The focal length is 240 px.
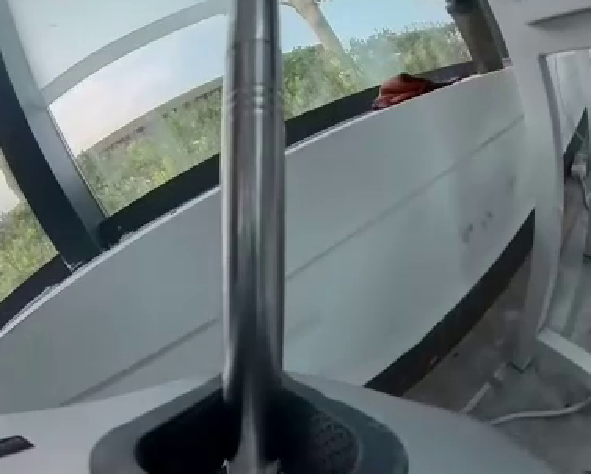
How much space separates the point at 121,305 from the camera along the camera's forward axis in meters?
0.154

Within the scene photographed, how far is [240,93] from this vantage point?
0.223 feet

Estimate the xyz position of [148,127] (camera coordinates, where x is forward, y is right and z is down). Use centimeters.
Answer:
(43.0, -30.9, -24.4)

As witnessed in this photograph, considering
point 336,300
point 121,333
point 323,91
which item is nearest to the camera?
point 121,333

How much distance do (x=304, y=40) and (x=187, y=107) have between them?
0.356 meters

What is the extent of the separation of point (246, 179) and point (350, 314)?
22.0 centimetres

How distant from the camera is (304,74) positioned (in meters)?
0.545

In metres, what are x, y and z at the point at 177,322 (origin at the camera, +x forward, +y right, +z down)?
(0.175, -0.097, 0.072)

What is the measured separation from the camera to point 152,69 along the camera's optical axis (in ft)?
1.342

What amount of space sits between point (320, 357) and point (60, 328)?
25.8cm

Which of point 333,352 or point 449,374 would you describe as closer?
point 333,352

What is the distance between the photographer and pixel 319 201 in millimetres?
212

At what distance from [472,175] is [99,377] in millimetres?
503

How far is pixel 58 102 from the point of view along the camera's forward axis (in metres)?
0.327

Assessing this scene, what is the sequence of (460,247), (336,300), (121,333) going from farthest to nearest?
(460,247)
(336,300)
(121,333)

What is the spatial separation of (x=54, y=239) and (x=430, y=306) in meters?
0.611

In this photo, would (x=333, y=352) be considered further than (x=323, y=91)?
No

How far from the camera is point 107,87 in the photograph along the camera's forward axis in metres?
0.373

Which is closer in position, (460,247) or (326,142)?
(326,142)

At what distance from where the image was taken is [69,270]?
13.14 inches

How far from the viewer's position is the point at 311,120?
0.499 m

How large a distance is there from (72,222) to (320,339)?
1.402 feet

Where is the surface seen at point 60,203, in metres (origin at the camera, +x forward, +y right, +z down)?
(0.282, -0.390, -0.066)
